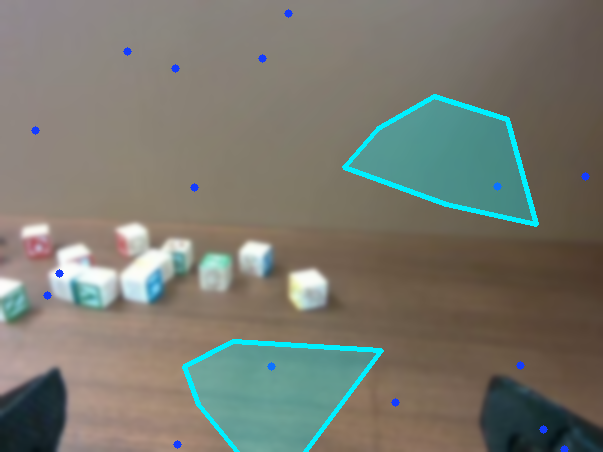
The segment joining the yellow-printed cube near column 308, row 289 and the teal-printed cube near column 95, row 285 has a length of 21.5 centimetres.
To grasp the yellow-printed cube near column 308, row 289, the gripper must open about 4.4 centimetres.
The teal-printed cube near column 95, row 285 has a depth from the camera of 43.3 centimetres.
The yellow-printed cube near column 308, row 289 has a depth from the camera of 44.1 centimetres.
